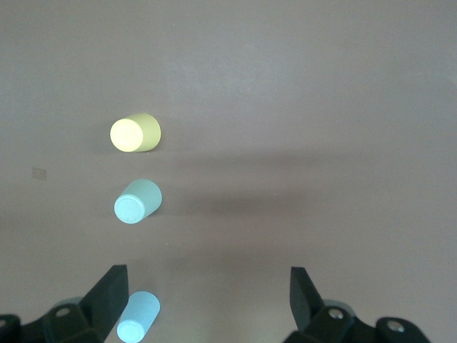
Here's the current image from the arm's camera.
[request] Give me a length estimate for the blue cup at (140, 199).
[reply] Best guess, 3.9 inches.
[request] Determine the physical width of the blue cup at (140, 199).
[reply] 2.6 inches or so.
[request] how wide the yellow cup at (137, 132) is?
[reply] About 2.5 inches across.
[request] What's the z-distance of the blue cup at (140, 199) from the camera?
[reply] About 19.6 inches from the camera.
